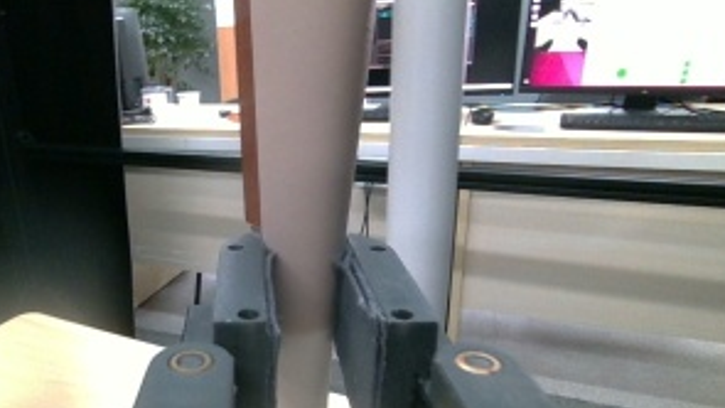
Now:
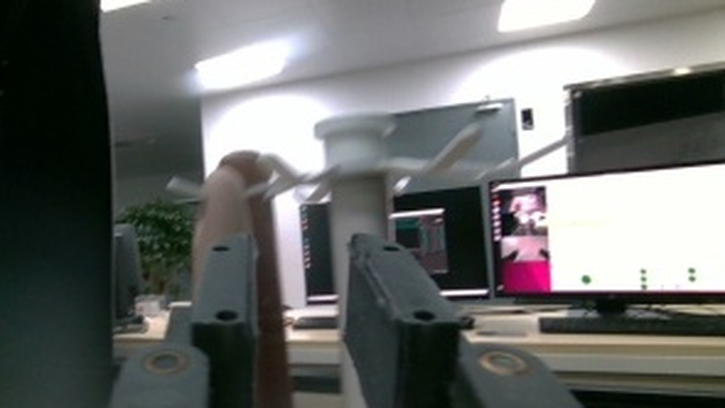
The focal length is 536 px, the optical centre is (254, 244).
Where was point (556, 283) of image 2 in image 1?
[588, 77]
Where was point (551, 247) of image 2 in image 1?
[591, 35]
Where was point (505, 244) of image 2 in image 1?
[540, 32]
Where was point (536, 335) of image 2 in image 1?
[556, 131]
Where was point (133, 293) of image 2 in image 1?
[140, 85]
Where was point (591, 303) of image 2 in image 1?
[620, 99]
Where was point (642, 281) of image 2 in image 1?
[683, 75]
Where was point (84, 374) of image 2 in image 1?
[95, 162]
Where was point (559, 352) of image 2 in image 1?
[575, 148]
